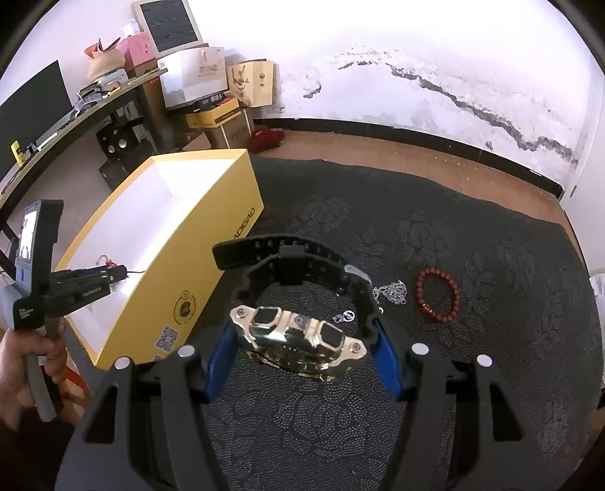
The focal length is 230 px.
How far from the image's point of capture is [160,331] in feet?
0.63

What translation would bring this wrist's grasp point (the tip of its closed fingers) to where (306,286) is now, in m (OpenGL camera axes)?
(0.002, -0.009, -0.140)

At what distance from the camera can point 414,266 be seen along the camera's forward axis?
26.6cm

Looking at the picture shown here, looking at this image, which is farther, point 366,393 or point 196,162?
point 196,162

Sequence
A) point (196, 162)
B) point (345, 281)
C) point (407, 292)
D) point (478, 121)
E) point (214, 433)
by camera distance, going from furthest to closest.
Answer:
point (478, 121), point (196, 162), point (407, 292), point (214, 433), point (345, 281)

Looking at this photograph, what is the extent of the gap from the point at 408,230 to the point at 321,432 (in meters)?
0.27

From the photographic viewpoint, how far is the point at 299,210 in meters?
0.35

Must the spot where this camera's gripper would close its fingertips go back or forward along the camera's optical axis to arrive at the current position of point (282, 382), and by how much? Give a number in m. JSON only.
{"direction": "forward", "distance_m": 0.072}

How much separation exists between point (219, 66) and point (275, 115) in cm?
58.9

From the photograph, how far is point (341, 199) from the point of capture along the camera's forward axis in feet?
1.18

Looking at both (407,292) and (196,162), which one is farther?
(196,162)

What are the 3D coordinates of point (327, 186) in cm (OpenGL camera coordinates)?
(4.0, 10.4, -38.2)

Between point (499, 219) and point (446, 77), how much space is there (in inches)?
46.95

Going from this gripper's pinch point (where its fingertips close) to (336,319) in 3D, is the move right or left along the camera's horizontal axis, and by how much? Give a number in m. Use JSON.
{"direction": "right", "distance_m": 0.034}

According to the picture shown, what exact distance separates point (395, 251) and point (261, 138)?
1377mm

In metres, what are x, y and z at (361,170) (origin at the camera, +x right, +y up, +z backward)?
(0.106, 0.142, -0.404)

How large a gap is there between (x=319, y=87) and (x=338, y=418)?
5.311ft

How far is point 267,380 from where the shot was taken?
20.4 cm

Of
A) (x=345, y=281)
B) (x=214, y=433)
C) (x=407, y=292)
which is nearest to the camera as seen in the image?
(x=345, y=281)

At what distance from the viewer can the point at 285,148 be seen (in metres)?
1.42

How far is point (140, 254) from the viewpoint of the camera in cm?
33.6

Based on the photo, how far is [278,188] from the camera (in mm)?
395

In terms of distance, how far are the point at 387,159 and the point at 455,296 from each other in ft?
3.88

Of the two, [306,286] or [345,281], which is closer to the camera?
[345,281]

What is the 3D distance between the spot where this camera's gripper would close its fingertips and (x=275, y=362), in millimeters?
46

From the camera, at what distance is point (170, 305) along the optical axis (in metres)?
0.20

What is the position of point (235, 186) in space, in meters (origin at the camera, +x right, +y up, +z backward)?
(-0.086, 0.076, -0.276)
